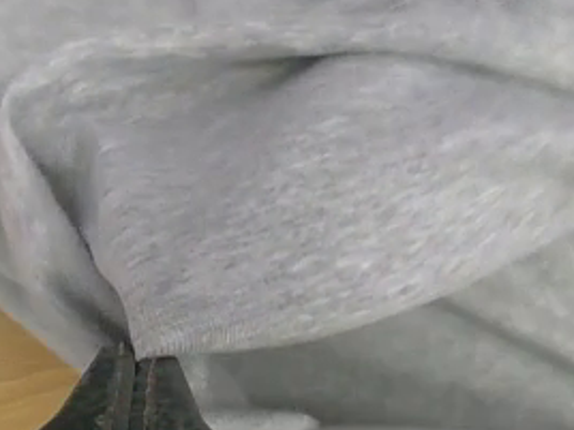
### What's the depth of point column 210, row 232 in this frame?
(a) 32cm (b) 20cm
(b) 20cm

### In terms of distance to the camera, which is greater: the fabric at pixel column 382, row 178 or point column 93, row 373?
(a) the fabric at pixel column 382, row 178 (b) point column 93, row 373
(a) the fabric at pixel column 382, row 178

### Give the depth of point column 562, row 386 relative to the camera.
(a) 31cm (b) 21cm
(a) 31cm

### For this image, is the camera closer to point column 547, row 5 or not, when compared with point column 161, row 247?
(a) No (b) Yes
(a) No

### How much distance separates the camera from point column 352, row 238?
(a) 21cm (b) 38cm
(a) 21cm

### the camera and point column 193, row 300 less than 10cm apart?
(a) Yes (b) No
(b) No

